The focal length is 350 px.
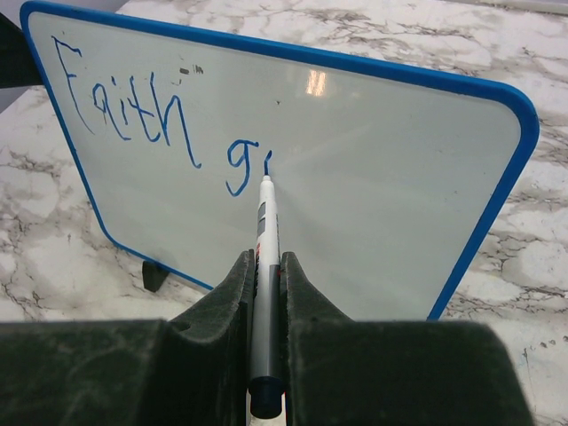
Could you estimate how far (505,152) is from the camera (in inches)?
5.71

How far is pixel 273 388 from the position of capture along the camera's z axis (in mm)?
87

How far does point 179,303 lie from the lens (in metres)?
0.325

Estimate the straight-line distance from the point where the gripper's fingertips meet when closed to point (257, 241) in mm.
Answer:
11

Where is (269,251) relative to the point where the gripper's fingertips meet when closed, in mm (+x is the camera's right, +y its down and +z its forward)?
(-1, -5, -11)

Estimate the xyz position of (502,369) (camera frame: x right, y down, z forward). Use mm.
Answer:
(20, 14, 32)

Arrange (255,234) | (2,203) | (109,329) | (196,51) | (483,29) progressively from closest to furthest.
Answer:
(109,329) < (196,51) < (255,234) < (2,203) < (483,29)

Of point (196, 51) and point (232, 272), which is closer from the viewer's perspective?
point (232, 272)

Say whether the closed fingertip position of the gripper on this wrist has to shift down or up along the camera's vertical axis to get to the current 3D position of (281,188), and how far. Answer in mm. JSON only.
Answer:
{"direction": "up", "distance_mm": 36}

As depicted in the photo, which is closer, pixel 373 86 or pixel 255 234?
pixel 373 86

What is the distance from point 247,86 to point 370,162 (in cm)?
7.4

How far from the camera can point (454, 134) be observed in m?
0.150

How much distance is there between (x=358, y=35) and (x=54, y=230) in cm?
46.3

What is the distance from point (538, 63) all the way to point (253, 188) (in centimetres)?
41.7

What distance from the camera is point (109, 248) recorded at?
0.366m

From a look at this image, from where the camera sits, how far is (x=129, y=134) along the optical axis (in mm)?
238

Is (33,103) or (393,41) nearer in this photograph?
(393,41)

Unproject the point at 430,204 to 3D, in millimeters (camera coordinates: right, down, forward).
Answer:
(72, -6, 174)

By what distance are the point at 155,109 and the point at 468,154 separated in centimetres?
17.7

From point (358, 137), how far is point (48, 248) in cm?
36.8

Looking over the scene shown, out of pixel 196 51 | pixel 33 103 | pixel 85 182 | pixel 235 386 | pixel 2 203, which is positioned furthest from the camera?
pixel 33 103

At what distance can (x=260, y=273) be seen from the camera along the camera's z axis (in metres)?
0.128

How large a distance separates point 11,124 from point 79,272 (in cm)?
29.4

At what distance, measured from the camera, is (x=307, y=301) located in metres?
0.096

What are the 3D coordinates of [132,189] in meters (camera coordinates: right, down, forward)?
(-0.122, -0.021, 0.273)

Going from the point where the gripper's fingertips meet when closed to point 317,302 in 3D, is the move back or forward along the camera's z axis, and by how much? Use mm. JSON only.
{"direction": "back", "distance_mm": 54}

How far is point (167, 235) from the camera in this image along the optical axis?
0.953ft
